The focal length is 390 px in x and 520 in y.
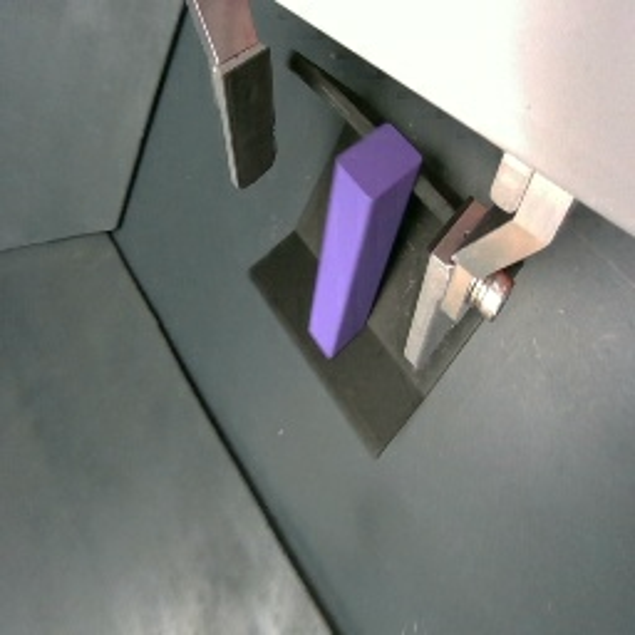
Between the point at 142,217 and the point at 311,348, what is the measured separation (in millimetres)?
227

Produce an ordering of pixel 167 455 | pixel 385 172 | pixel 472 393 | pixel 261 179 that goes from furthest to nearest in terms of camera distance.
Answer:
pixel 167 455
pixel 261 179
pixel 472 393
pixel 385 172

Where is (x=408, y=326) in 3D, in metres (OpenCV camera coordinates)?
(0.058, 0.004, 0.228)

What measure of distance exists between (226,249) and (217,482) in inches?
5.59

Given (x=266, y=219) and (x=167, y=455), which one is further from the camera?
(x=167, y=455)

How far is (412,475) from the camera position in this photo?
24.3 cm

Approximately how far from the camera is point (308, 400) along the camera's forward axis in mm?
282

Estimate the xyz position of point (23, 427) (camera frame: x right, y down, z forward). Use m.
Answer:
(-0.248, 0.072, 0.331)

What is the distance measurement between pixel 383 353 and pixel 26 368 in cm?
32.4

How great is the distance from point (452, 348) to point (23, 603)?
33.7cm

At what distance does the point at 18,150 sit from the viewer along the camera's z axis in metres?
0.348

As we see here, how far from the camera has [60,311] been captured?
1.202ft

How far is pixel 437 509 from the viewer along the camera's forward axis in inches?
9.30

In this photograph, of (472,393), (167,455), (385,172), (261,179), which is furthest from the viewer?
(167,455)

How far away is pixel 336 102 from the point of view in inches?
7.14

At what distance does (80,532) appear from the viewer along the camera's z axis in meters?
0.303

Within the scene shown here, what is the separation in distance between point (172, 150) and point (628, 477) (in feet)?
1.164

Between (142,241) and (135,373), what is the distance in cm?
9.7

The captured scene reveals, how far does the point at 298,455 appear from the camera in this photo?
29.1cm

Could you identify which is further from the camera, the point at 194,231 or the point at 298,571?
the point at 194,231

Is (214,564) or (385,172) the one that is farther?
(214,564)

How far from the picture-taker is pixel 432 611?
0.800ft

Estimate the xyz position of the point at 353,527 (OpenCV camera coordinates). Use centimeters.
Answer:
(3.0, 11.0, 27.1)
